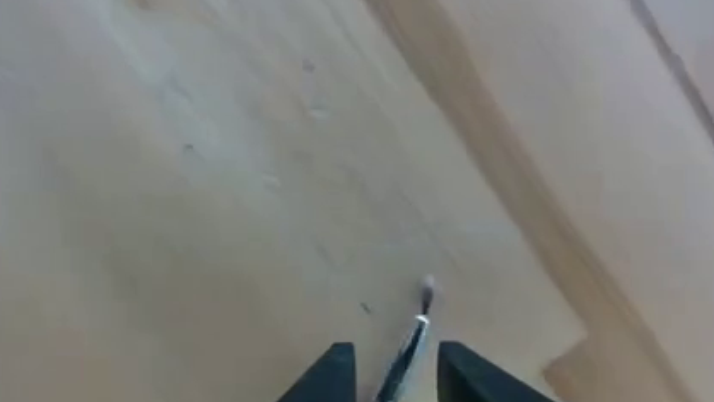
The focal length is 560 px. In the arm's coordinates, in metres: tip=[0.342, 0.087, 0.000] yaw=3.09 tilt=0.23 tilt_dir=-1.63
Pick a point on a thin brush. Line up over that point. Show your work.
Thin brush: pixel (405, 349)
Where the gripper would land: (401, 350)
Error right in the picture ≈ 0.001 m
Error up in the picture ≈ 0.000 m
Picture right, in the arm's axes = (cos(yaw), sin(yaw)) = (cos(3.09), sin(3.09)) = (-0.999, 0.052)
Picture up, in the arm's axes = (-sin(yaw), cos(yaw)) = (-0.052, -0.999)
Move = error right × picture right + error up × picture up = 0.001 × (-0.999, 0.052) + 0.000 × (-0.052, -0.999) = (-0.001, 0.000) m
New position = tip + move = (0.342, 0.087) + (-0.001, 0.000) = (0.341, 0.087) m
Length of the move = √((-0.001)² + 0.000²) = 0.001 m
Lined up before moving (within 0.02 m)? 0.001 < 0.02, so yes
